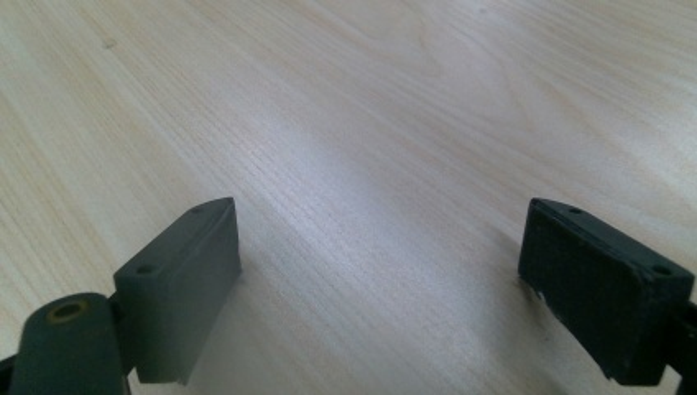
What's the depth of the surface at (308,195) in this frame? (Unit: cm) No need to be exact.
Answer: It's about 11 centimetres away.
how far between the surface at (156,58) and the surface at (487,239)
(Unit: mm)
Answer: About 144 millimetres apart.
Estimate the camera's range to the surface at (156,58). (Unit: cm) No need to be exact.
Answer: It's 15 centimetres away.
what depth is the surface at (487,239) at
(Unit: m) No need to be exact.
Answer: It's 0.11 metres away.
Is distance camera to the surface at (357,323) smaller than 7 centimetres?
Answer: no
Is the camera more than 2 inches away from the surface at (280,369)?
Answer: yes
